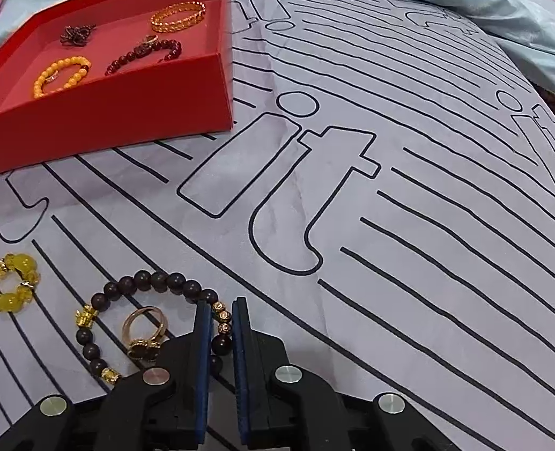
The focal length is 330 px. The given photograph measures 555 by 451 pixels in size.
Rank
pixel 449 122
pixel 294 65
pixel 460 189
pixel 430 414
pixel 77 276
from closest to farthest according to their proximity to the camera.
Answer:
1. pixel 430 414
2. pixel 77 276
3. pixel 460 189
4. pixel 449 122
5. pixel 294 65

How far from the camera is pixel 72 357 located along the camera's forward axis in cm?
11.9

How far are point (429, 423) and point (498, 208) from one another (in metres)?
0.14

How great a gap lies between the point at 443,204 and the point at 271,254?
0.302 feet

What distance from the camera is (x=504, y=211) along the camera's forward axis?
6.02 inches

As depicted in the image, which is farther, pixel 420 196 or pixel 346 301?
pixel 420 196

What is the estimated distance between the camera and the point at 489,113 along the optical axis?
7.67 inches

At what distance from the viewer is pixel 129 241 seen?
148 millimetres

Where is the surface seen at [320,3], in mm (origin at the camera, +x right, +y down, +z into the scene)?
(54, -227, 287)

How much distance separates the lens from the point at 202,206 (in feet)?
0.52

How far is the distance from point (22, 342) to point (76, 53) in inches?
11.49

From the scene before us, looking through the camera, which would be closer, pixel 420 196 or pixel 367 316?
pixel 367 316

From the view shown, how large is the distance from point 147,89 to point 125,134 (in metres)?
0.04

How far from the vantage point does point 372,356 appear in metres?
0.12

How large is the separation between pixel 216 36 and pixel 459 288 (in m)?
0.26

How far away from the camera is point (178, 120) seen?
17.0 centimetres

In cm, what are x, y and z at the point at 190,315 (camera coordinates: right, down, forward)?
(-3.5, 3.7, 13.1)

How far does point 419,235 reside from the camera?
148mm

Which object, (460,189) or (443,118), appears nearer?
(460,189)

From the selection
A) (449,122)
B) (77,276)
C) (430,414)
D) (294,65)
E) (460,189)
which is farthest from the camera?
(294,65)

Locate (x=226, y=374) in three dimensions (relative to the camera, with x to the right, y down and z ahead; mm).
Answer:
(-18, 58, 119)

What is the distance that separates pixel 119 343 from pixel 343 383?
0.09 m

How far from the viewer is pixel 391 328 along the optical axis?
4.98 inches
